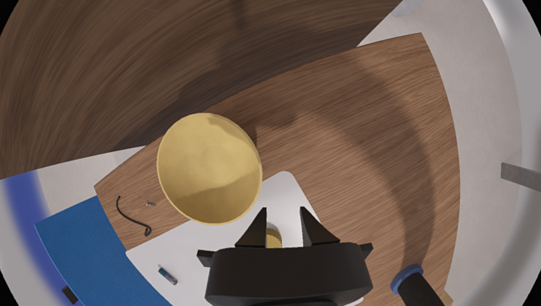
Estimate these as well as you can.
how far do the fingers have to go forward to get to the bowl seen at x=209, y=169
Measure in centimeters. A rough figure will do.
11cm forward.
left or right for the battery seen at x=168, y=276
I'd say left.
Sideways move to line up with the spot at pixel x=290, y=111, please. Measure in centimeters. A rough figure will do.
About 2cm right.
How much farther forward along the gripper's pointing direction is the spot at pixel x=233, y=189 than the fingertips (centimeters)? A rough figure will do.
About 9cm.
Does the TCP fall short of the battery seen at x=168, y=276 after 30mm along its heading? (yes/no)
no
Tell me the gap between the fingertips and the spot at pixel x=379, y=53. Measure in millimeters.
My estimate: 270mm.
